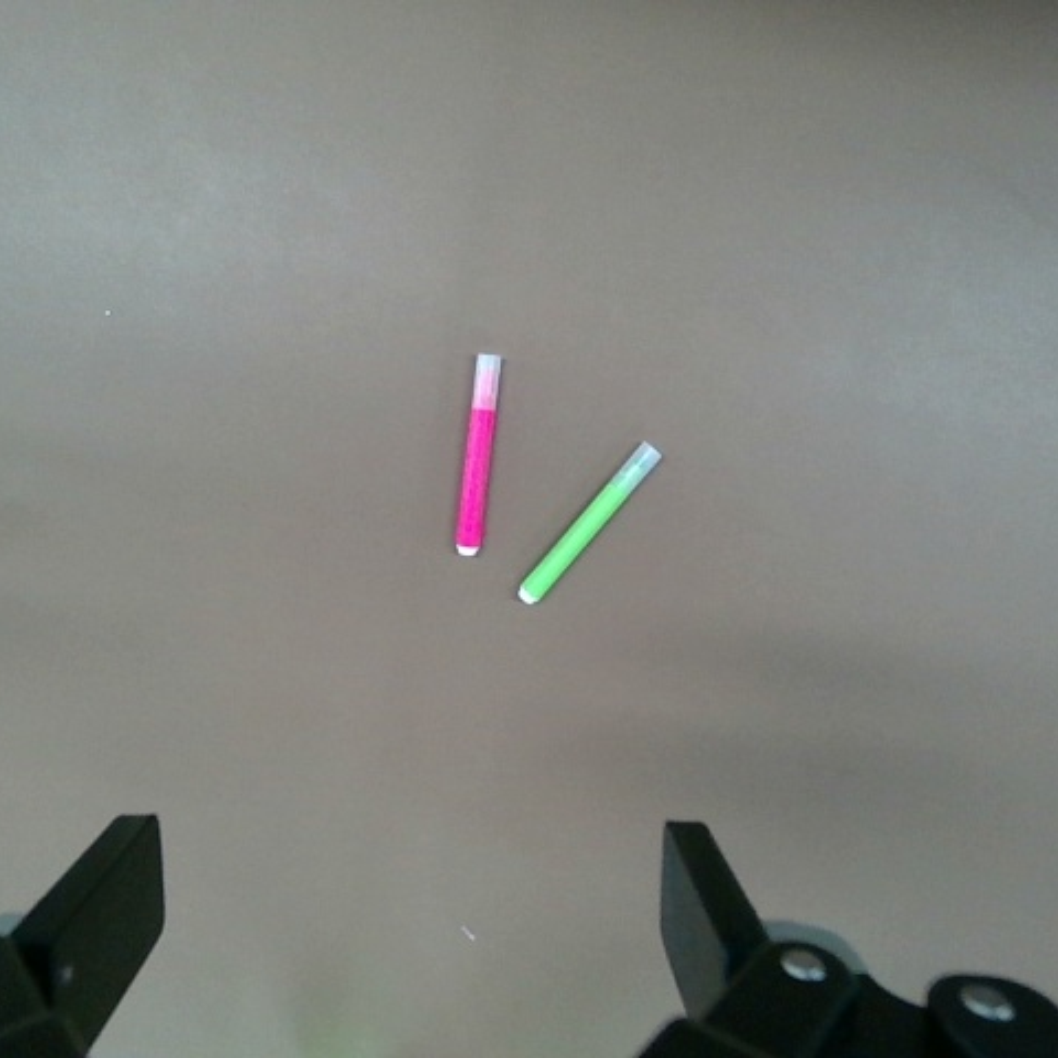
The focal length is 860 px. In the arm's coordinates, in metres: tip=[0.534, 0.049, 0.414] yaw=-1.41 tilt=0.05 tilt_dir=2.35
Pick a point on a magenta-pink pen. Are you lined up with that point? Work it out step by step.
Magenta-pink pen: at (488, 364)
Going straight down, the gripper lands at: (480, 532)
Offset right in the picture ~ 0.006 m
Offset up in the picture ~ 0.110 m
Picture right, in the arm's axes = (cos(yaw), sin(yaw)) = (cos(-1.41), sin(-1.41)) = (0.160, -0.987)
Picture up, in the arm's axes = (-sin(yaw), cos(yaw)) = (0.987, 0.160)
Move = offset right * picture right + offset up * picture up = 0.006 * (0.160, -0.987) + 0.110 * (0.987, 0.160) = (0.110, 0.012) m
Goal = tip + move = (0.534, 0.049) + (0.110, 0.012) = (0.644, 0.061) m
Length of the move = sqrt(0.110**2 + 0.012**2) = 0.111 m
Lined up (within 0.02 m)? 0.111 >= 0.02, so no
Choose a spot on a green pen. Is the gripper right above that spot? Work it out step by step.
Green pen: at (644, 457)
Going straight down, the gripper lands at: (480, 532)
Offset right in the picture ~ 0.107 m
Offset up in the picture ~ 0.048 m
Picture right, in the arm's axes = (cos(yaw), sin(yaw)) = (cos(-1.41), sin(-1.41)) = (0.160, -0.987)
Picture up, in the arm's axes = (-sin(yaw), cos(yaw)) = (0.987, 0.160)
Move = offset right * picture right + offset up * picture up = 0.107 * (0.160, -0.987) + 0.048 * (0.987, 0.160) = (0.064, -0.098) m
Goal = tip + move = (0.534, 0.049) + (0.064, -0.098) = (0.598, -0.049) m
Length of the move = sqrt(0.064**2 + (-0.098)**2) = 0.117 m
Lined up (within 0.02 m)? 0.117 >= 0.02, so no
